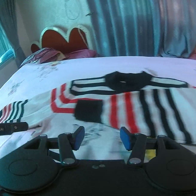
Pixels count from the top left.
Input: Estimate how far the black collar at pixel [126, 81] lies from the spot at pixel [84, 26] in the physical scene.
Output: About 139.8 centimeters
Input: Estimate how far the white sweater at pixel [90, 105] lies from the red heart-shaped headboard at pixel [64, 41] in the physical scene.
Output: About 161.4 centimeters
Input: Estimate how far the spot at pixel [173, 19] lies from the spot at pixel [53, 72] in the physical scene.
Output: About 127.3 centimeters
Input: Estimate how far the spot at pixel [112, 151] lies from the spot at pixel [85, 151] in the physical scene.
Output: About 4.7 centimeters
Input: Estimate how far the spot at pixel [87, 15] lies from the spot at pixel [32, 51] in the physical scene.
Output: About 132.5 centimeters
Input: Of the white sweater at pixel [90, 105] and the black collar at pixel [126, 81], which has the smaller depth?
Output: The white sweater
Input: is the spot at pixel [53, 72] behind the spot at pixel [85, 151] depth-wise
True or false?
Output: True
Input: How far from the camera would you say the red heart-shaped headboard at pixel [64, 41] is?
Output: About 152.0 centimeters
